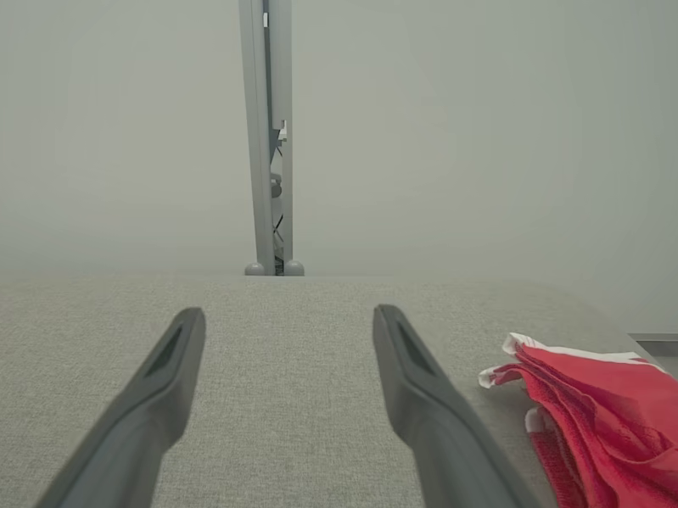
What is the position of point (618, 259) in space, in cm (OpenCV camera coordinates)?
(52.8, 1.3, 86.3)

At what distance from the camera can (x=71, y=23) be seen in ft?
1.970

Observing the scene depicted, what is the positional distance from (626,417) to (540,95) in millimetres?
616

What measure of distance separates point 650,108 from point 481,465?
0.869 meters

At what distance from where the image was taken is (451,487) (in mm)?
65

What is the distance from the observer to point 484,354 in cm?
37.7

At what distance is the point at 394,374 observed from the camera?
87 millimetres

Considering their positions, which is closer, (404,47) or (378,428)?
(378,428)

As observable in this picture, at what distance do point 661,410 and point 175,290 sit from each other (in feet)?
1.414

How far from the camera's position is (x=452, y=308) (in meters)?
0.452

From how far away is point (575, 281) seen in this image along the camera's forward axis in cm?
87.8

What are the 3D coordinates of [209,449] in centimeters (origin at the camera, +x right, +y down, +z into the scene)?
(-8.5, 12.8, 25.8)

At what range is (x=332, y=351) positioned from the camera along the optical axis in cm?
36.2

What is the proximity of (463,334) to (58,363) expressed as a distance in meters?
0.360

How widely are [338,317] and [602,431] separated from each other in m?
0.233

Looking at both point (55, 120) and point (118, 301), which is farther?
point (55, 120)

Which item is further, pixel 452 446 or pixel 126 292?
pixel 126 292

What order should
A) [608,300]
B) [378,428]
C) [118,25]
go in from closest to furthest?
1. [378,428]
2. [118,25]
3. [608,300]

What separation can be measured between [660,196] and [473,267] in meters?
0.338

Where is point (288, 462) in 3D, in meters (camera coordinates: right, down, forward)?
(-0.032, 0.132, 0.255)

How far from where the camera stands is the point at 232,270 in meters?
0.807

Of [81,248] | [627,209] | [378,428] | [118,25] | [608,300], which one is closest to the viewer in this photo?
[378,428]

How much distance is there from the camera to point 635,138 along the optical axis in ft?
2.504
